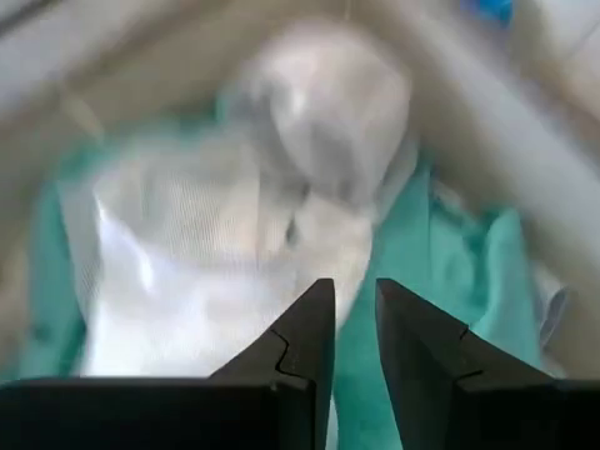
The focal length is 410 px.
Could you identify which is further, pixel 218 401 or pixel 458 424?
pixel 458 424

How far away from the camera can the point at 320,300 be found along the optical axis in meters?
0.09

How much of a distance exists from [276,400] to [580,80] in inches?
17.87

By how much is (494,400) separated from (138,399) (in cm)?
4.0

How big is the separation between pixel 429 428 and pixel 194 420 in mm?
48

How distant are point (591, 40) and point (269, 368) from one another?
16.45 inches

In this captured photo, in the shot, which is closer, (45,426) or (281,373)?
(45,426)

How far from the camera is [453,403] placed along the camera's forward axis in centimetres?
5.8

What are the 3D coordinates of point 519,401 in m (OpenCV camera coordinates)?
(0.024, 0.019, 0.042)

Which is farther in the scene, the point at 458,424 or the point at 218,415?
the point at 458,424

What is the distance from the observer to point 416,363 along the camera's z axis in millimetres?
72

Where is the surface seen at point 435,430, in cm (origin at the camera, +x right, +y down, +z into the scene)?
(2.2, 3.4, 6.5)

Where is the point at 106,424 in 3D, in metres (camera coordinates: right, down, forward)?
(-0.016, 0.017, 0.035)

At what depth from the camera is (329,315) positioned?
0.08 m

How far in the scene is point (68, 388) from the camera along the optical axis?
0.113 feet

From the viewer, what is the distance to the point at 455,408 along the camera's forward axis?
0.06 m

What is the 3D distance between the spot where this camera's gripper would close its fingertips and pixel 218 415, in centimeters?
7.8

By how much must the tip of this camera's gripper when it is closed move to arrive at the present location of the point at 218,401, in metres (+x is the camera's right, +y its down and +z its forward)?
(-0.023, -0.005, -0.075)

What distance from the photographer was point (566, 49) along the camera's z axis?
357mm

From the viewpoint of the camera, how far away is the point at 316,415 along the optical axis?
0.195ft

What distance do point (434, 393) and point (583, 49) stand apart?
1.342 ft

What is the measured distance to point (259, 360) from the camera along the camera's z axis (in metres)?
0.06
